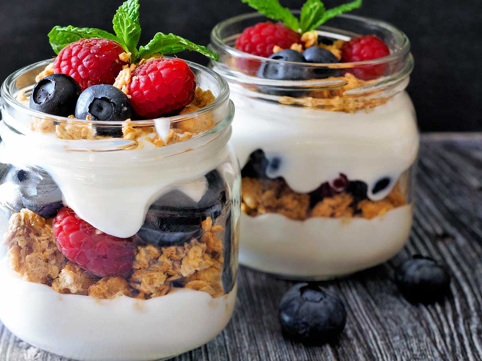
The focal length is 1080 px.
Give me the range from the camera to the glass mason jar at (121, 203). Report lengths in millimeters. The z-distance from the camera to the glass mason jar at (121, 203) is 355 mm.
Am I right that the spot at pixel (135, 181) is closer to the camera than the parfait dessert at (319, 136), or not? Yep
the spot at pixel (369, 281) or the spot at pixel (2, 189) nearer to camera Of the two, the spot at pixel (369, 281) and the spot at pixel (2, 189), the one nearest the camera is the spot at pixel (2, 189).
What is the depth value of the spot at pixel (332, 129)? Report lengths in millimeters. The camera is separated from the spot at pixel (332, 129) by 412 mm.
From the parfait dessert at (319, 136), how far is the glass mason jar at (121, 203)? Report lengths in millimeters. The actual distance between the parfait dessert at (319, 136) and the glass mason jar at (121, 203) is close to 97 mm.
